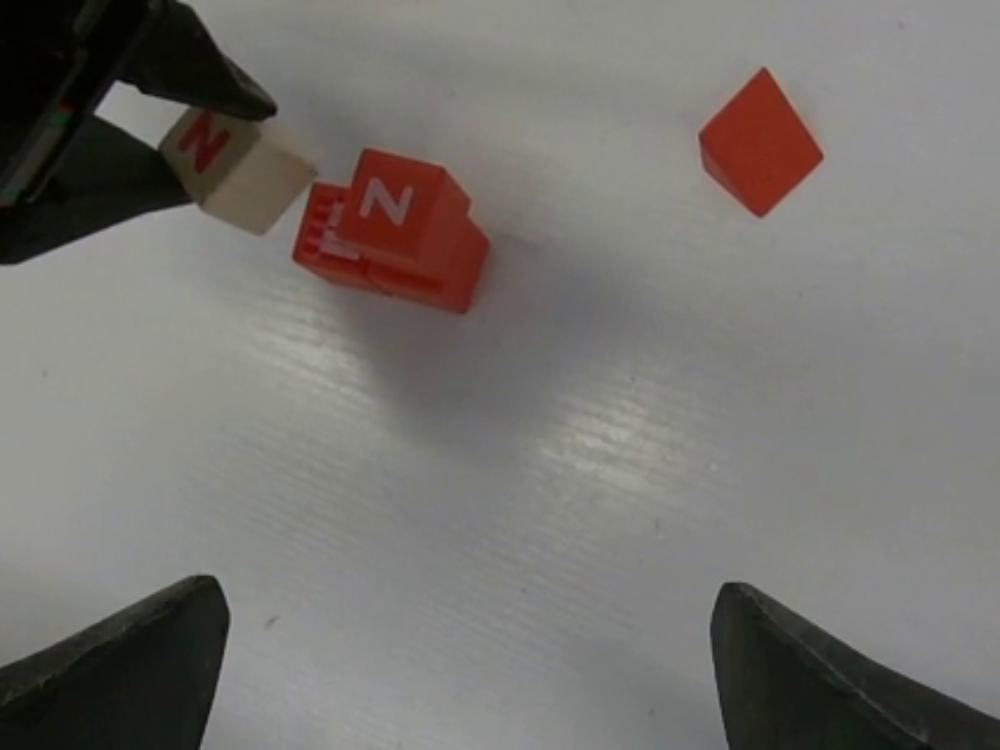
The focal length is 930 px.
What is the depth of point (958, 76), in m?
0.299
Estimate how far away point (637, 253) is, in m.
0.324
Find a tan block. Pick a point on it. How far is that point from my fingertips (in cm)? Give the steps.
Where the fingertips would meet: at (463, 603), depth ~ 14.9 cm
Tan block: at (239, 170), depth ~ 27.8 cm
Forward = object depth - fingertip depth = 27.8 - 14.9 = 12.9 cm
Right of the fingertips ~ -7.3 cm
Down from the fingertips ~ -11.3 cm
Total distance = sqrt(forward**2 + right**2 + down**2) = sqrt(12.9**2 + (-7.3)**2 + (-11.3)**2) = 18.6 cm
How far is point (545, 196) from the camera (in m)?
0.334
